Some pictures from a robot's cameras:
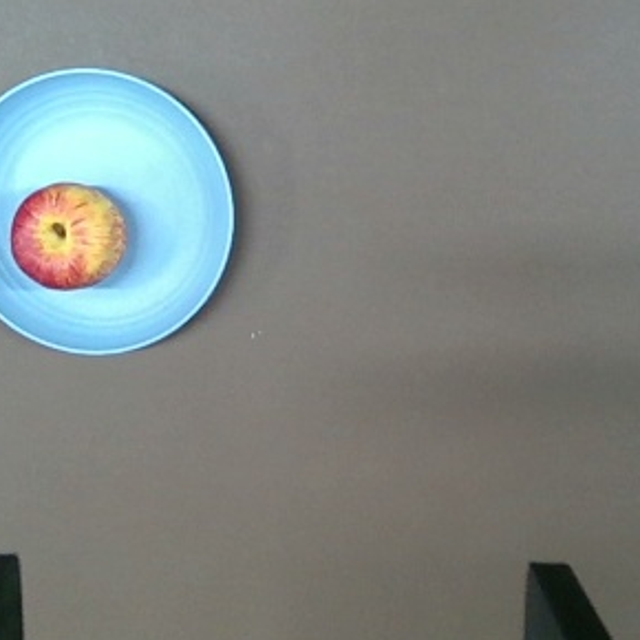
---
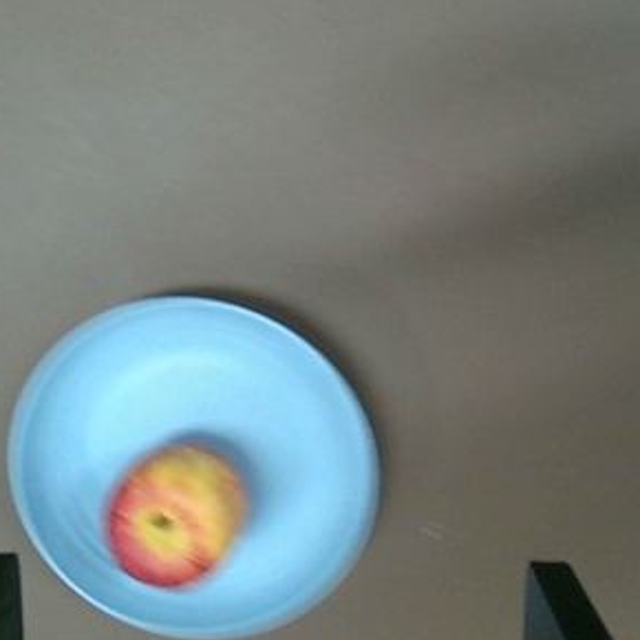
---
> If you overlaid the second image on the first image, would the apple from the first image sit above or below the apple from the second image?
above
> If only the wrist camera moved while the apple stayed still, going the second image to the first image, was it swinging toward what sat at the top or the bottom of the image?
the bottom
